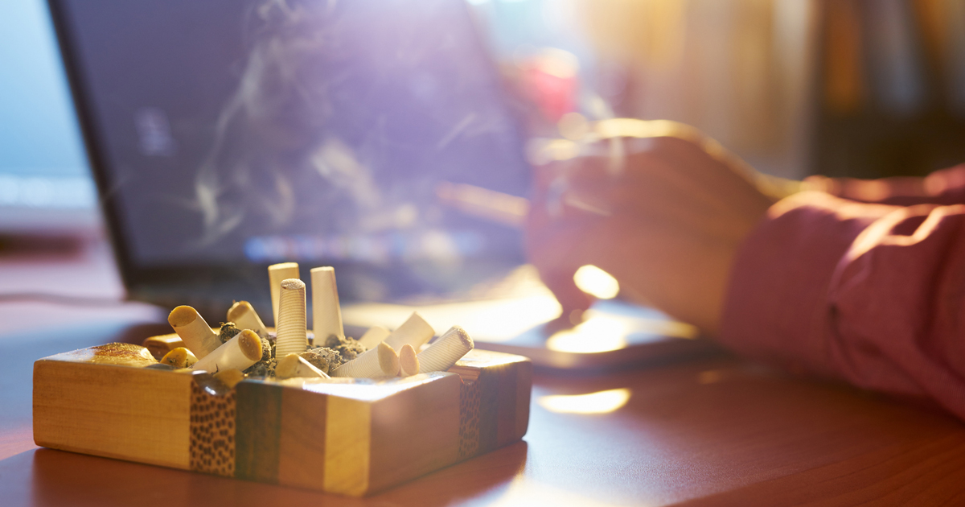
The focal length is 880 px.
The real width of the cigarette butt at (x=291, y=319) is roughly 0.008m.
The range from the camera to the cigarette butt at (x=291, y=319) is 0.260m.
Measured point to point, the cigarette butt at (x=291, y=319) and the wooden ashtray at (x=281, y=417) are 0.039m apart.
The camera's distance to the wooden ashtray comes out to 0.229m.
